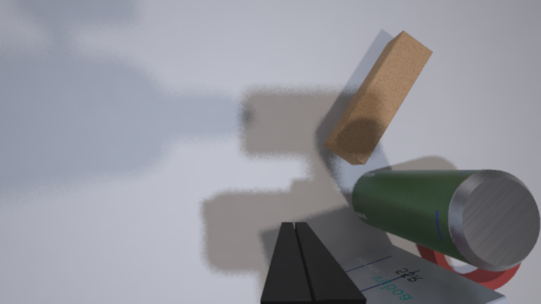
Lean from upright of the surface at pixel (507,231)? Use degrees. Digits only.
90
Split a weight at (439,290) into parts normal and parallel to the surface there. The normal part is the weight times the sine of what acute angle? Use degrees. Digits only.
0
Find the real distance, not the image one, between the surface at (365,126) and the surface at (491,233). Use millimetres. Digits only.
127
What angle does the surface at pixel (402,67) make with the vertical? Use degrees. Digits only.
90
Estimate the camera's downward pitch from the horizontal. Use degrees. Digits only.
82
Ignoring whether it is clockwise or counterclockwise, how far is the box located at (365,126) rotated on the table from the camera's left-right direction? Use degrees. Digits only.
57
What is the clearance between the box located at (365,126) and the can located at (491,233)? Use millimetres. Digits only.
13
